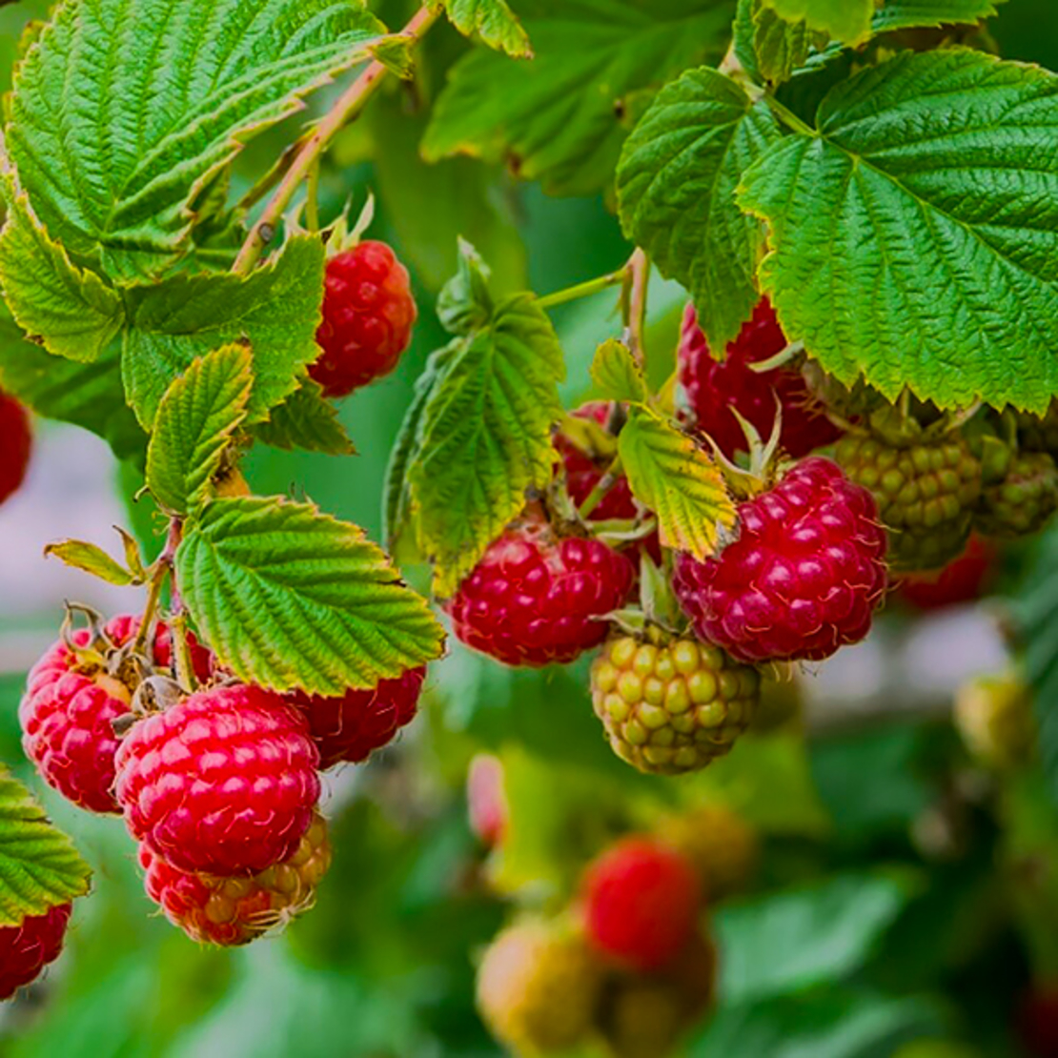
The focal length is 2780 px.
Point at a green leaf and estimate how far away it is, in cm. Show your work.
Location: (486, 436)
Endpoints: (435, 588), (532, 296)
Size in pixels = √((532 - 435)² + (588 - 296)²) = 308 px
True size ≈ 2.9 cm
Distance from the camera = focal length × true size / size in pixels = 2780 × 2.9 / 308 = 26.2 cm
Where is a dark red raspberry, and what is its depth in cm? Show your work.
Location: (790, 570)
Endpoints: (705, 640), (873, 498)
Size in pixels = √((873 - 705)² + (640 - 498)²) = 220 px
True size ≈ 2.0 cm
Distance from the camera = focal length × true size / size in pixels = 2780 × 2.0 / 220 = 25.3 cm
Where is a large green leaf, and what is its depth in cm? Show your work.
Location: (698, 193)
Endpoints: (689, 71), (714, 348)
Size in pixels = √((714 - 689)² + (348 - 71)²) = 278 px
True size ≈ 2.6 cm
Distance from the camera = focal length × true size / size in pixels = 2780 × 2.6 / 278 = 26.0 cm
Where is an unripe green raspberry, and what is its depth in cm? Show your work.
Location: (672, 701)
Endpoints: (592, 693), (752, 712)
Size in pixels = √((752 - 592)² + (712 - 693)²) = 161 px
True size ≈ 1.5 cm
Distance from the camera = focal length × true size / size in pixels = 2780 × 1.5 / 161 = 25.9 cm
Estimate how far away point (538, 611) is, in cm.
26.4
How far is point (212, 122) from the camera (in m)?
0.24
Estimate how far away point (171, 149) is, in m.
0.24
